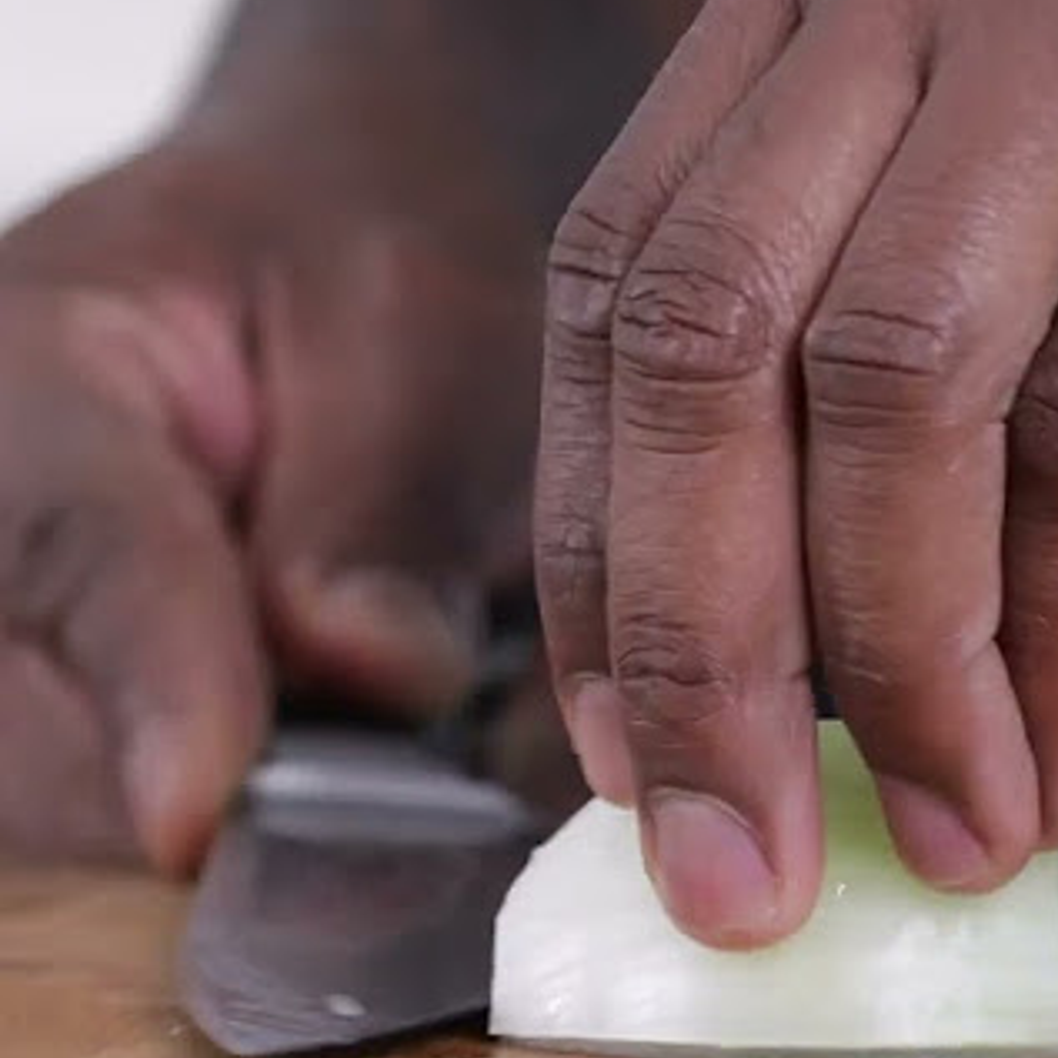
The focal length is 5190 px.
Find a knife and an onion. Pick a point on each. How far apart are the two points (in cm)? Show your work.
Knife: pixel (355, 886), depth ≈ 57.6 cm
Onion: pixel (839, 959), depth ≈ 50.5 cm
Difference in the image plane ≈ 5.2 cm
Depth difference = 57.6 − 50.5 = 7.1 cm
Total distance = √(difference in the image plane² + depth difference²) = √(5.2² + 7.1²) = 8.8 cm
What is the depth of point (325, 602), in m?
0.71
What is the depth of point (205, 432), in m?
0.73
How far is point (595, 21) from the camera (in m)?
0.79
